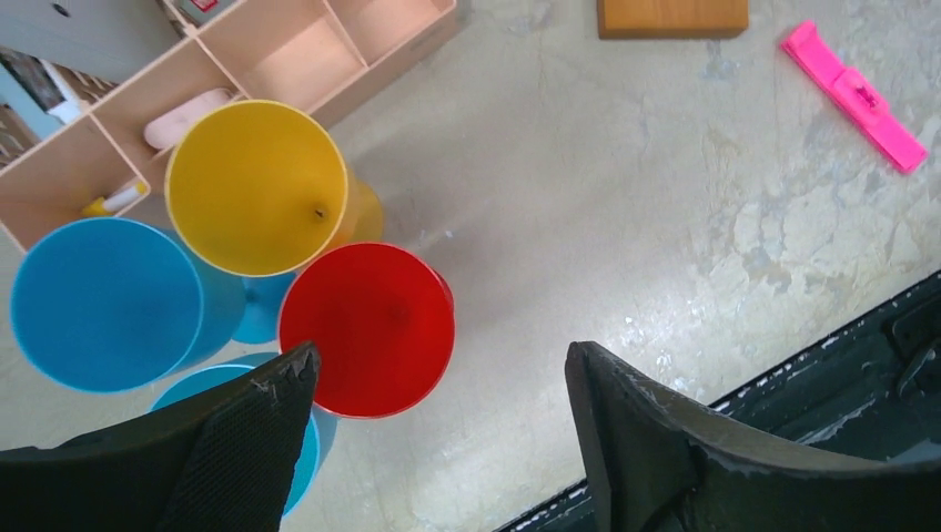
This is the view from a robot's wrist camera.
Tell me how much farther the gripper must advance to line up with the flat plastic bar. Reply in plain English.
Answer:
That'd be 11.7 in.
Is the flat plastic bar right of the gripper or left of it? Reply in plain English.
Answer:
Right, judging by the image.
